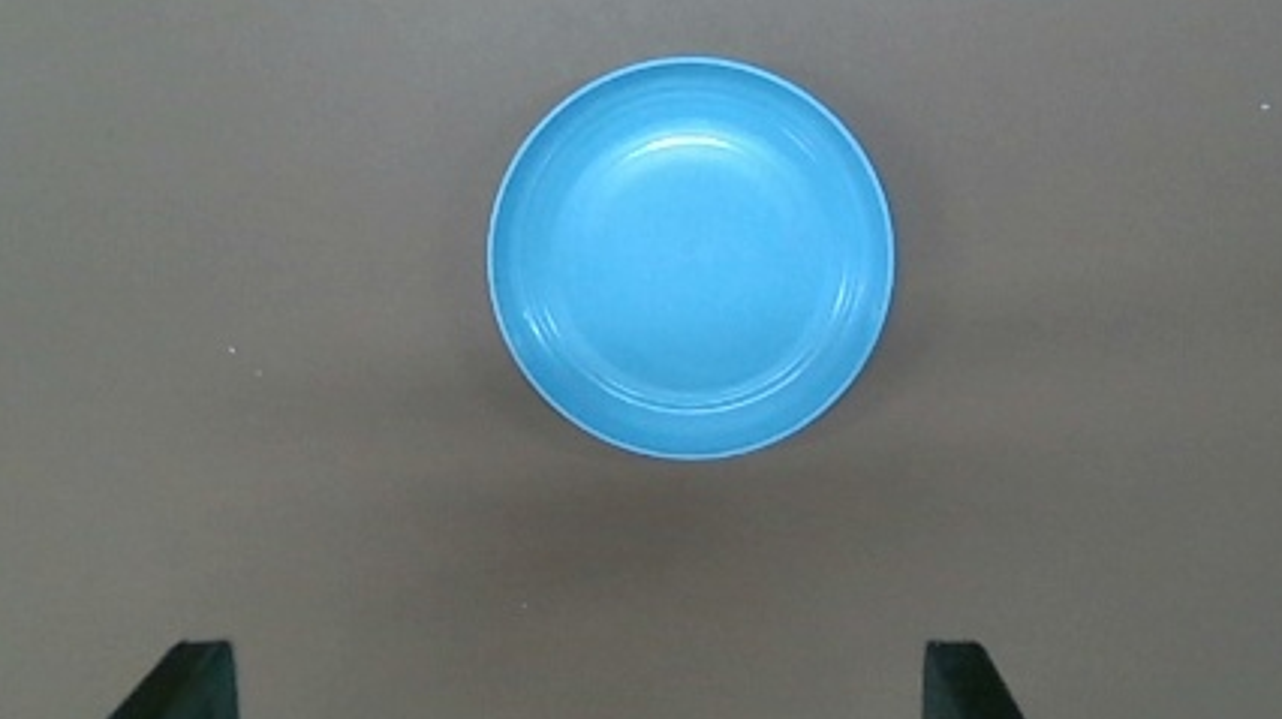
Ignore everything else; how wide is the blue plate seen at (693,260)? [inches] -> The blue plate seen at (693,260): about 7.8 inches.
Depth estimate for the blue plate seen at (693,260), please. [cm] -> Roughly 58.1 centimeters from the viewpoint.
